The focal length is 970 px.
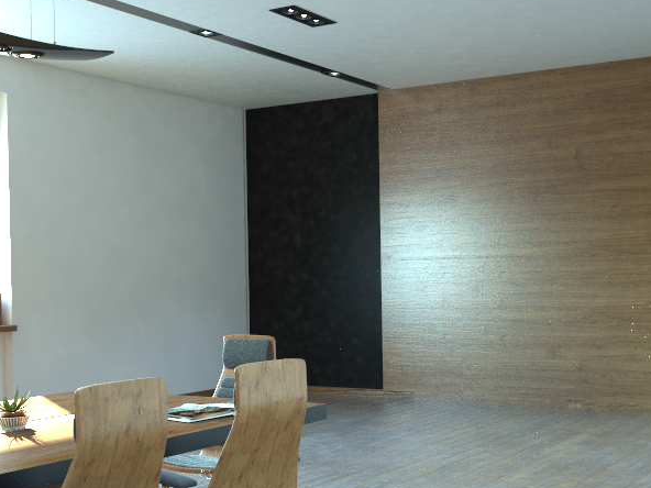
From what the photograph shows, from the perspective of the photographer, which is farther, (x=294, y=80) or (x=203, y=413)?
(x=294, y=80)

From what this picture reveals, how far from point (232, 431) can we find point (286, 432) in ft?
1.07

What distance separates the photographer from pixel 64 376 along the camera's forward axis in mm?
10417

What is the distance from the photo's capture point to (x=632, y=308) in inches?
394

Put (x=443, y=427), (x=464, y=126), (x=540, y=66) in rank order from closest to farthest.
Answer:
(x=443, y=427)
(x=540, y=66)
(x=464, y=126)

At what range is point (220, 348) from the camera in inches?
492

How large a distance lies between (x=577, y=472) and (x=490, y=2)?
385 centimetres

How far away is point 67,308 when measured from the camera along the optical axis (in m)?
10.5

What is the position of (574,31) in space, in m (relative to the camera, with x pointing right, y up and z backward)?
(2.31, 1.97, -8.98)

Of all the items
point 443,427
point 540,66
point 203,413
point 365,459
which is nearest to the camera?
point 203,413

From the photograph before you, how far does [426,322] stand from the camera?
11385 mm

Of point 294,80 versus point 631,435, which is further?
point 294,80

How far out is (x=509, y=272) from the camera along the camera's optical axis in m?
10.8

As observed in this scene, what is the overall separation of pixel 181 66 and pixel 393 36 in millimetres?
2481

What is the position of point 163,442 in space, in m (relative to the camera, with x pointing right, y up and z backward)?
(-0.57, -0.70, -3.46)

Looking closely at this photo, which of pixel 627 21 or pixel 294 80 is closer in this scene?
pixel 627 21

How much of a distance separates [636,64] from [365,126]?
340cm

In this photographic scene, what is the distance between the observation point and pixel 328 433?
9.13 meters

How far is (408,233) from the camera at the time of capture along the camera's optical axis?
11543mm

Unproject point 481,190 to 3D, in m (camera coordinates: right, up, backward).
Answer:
(1.77, 0.61, -11.03)

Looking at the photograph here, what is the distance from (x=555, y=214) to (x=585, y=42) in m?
1.99

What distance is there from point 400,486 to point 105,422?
12.7 feet

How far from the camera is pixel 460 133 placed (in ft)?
36.7
